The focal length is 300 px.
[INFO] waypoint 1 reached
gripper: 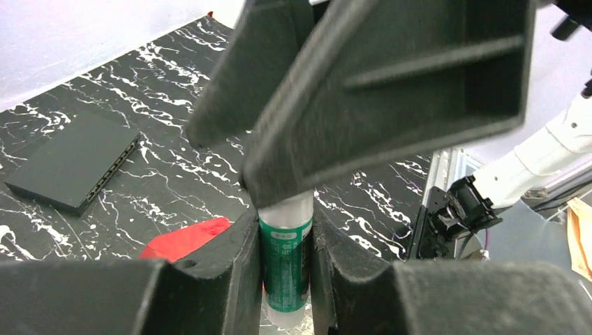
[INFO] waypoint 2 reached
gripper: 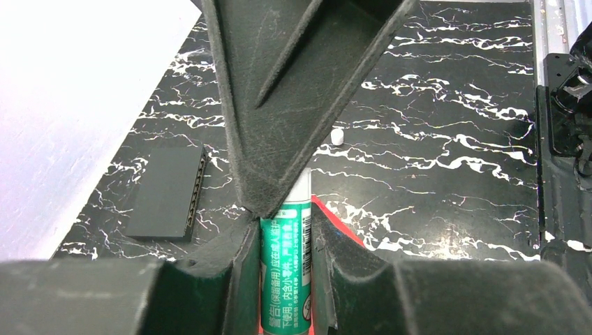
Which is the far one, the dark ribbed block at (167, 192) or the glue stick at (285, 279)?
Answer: the dark ribbed block
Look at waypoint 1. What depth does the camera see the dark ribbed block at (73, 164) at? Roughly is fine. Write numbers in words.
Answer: forty-four centimetres
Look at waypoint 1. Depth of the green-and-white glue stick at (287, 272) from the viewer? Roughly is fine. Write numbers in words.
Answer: eleven centimetres
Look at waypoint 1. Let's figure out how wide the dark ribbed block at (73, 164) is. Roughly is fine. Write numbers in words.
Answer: eleven centimetres
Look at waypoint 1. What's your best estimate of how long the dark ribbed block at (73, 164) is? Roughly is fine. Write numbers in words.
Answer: sixteen centimetres
